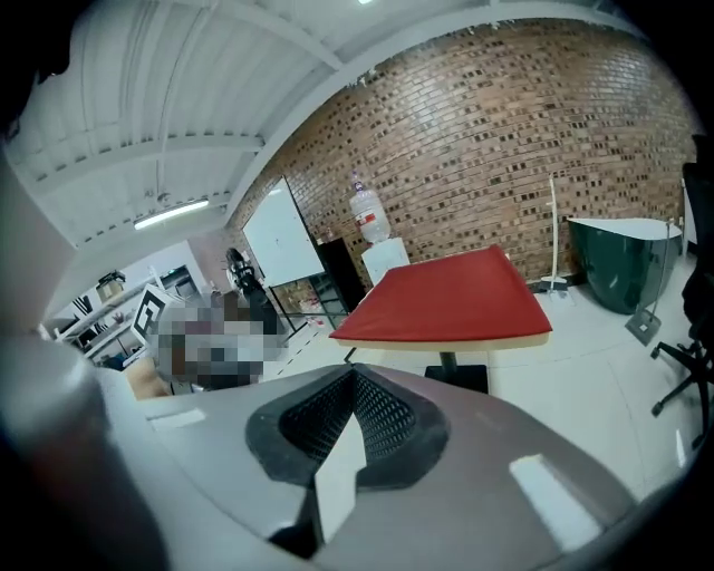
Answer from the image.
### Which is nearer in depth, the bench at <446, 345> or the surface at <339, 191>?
bench at <446, 345>

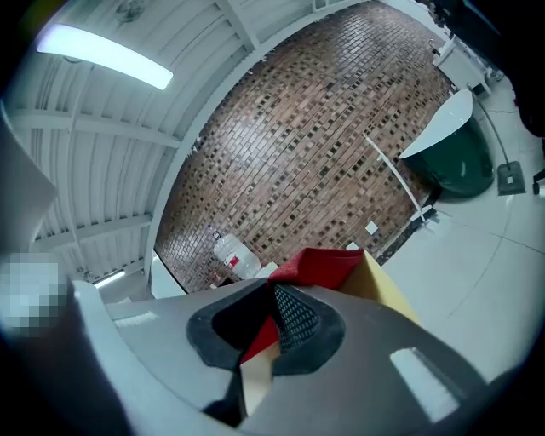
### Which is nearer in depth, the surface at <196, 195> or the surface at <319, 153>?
surface at <319, 153>

